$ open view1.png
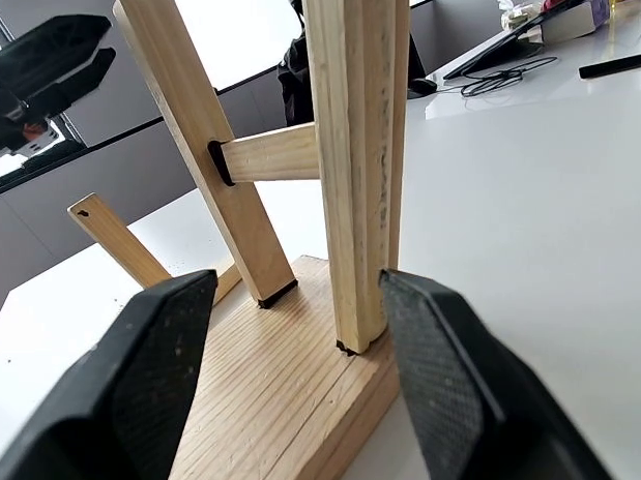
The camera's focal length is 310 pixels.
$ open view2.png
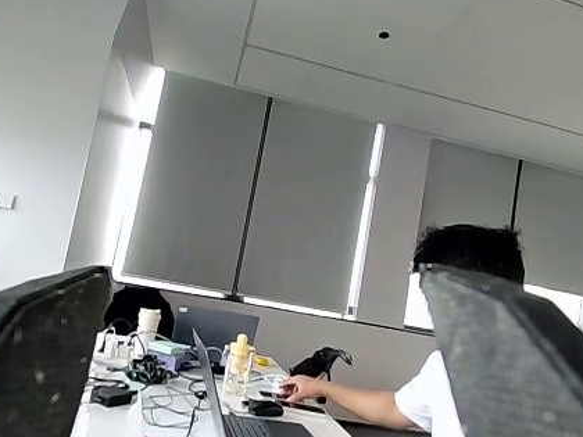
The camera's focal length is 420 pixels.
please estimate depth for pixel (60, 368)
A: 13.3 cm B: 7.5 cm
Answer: B
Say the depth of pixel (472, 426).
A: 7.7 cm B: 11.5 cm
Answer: A
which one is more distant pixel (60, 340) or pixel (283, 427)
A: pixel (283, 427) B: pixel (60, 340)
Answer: A
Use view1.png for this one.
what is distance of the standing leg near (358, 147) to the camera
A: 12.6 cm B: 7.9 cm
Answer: A
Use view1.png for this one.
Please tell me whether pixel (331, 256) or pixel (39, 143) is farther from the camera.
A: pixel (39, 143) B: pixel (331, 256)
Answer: A
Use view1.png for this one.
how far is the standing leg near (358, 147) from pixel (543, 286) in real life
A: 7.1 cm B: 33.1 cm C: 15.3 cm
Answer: C
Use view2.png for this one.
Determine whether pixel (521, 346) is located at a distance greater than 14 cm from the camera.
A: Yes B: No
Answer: B
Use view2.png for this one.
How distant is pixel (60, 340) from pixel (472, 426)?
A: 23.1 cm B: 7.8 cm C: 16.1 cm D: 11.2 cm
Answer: B
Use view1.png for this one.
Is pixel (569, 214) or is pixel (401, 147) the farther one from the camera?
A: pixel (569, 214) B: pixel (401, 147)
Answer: A
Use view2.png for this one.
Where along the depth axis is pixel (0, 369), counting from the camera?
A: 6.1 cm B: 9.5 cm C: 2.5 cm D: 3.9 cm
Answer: A
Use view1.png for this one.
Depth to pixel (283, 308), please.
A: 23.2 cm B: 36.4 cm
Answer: A
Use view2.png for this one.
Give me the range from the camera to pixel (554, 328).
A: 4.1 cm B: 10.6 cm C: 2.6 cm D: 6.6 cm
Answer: D
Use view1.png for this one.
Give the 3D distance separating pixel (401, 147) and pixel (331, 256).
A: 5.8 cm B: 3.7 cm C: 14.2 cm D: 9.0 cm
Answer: A
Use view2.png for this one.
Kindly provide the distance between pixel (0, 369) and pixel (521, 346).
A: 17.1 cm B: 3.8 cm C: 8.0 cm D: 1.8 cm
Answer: C
